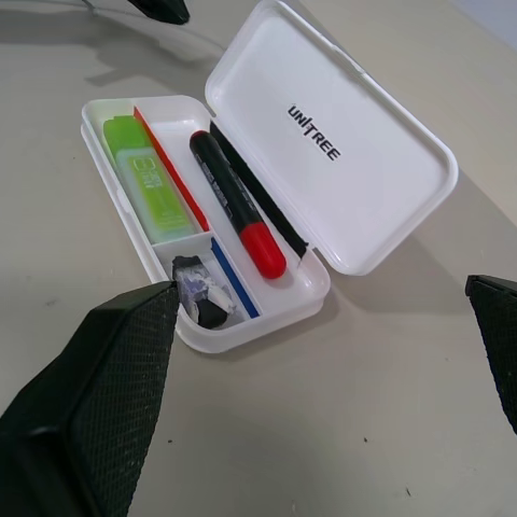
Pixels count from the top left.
To slide the red marker at pixel (235, 206) horizontally in the image until it touches the light-green marker at pixel (149, 181), which way does the red marker at pixel (235, 206) move, left or right? Answer: left
If the light-green marker at pixel (149, 181) is struck on the side facing toward the red marker at pixel (235, 206), which way does it get knocked from the camera's view, right or left? Answer: left
